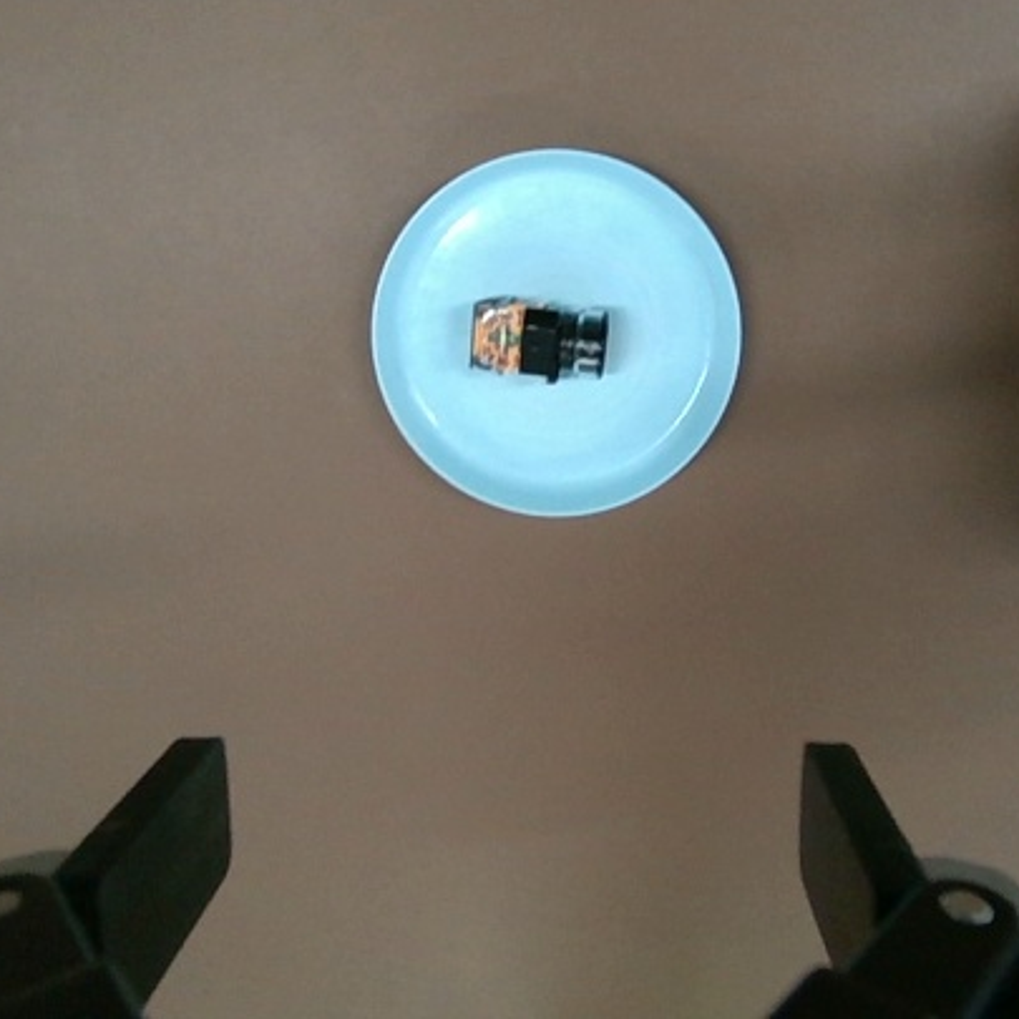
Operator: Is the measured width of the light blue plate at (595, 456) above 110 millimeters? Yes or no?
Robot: Yes.
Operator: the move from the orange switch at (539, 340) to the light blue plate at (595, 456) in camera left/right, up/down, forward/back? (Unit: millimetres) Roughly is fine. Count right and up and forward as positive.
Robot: [28, -57, 44]
